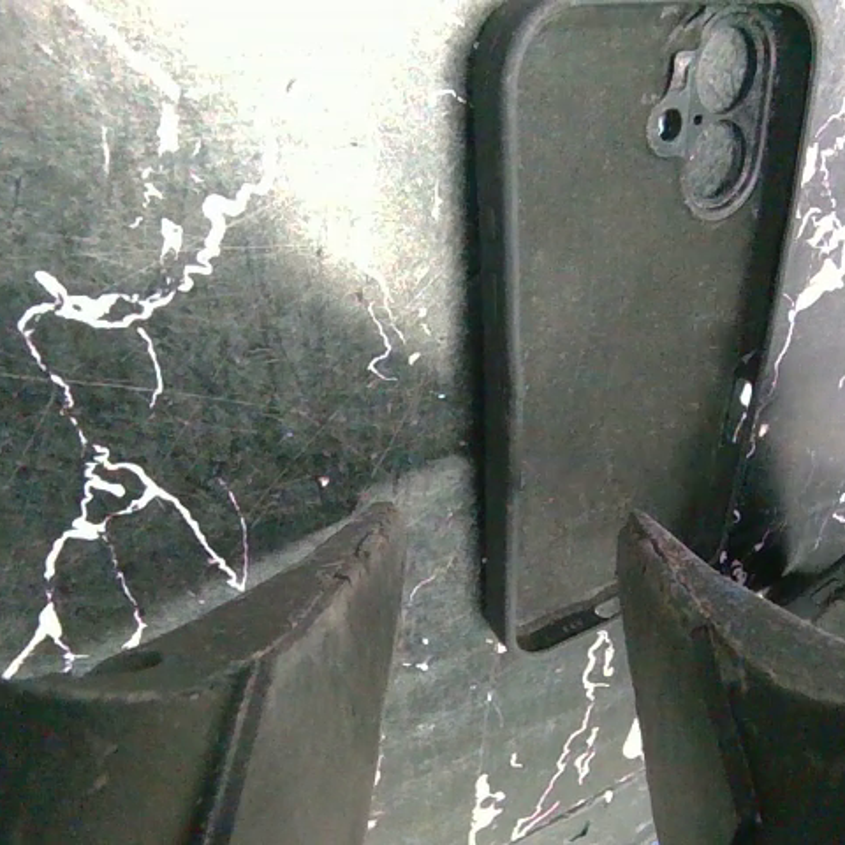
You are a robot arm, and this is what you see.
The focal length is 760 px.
- the phone at pixel x=639, y=97 side-to-side offset from the jaws: Right: 2.6 cm
- the phone at pixel x=639, y=97 depth along approach from the gripper tips: 6.2 cm
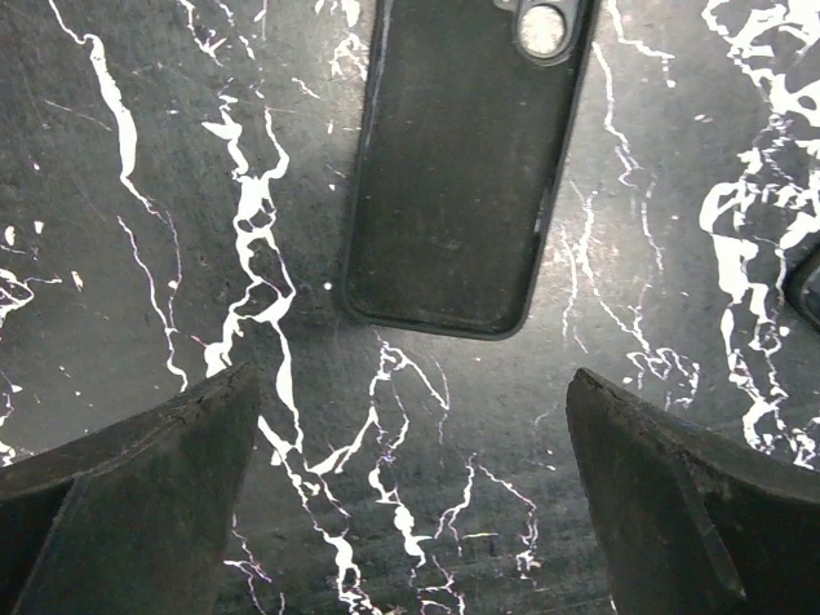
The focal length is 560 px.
- the phone at pixel x=477, y=56 side-to-side offset from the jaws: Right: 2.3 cm
- the phone at pixel x=477, y=56 depth along approach from the gripper tips: 11.8 cm
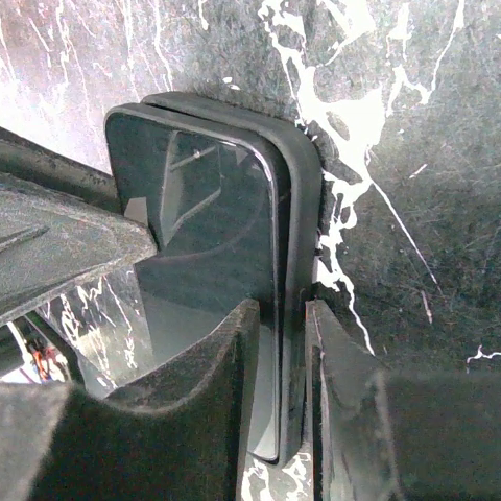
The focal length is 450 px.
- the phone side-to-side offset from the jaws: Left: 2.2 cm
- the phone depth along approach from the gripper tips: 2.5 cm
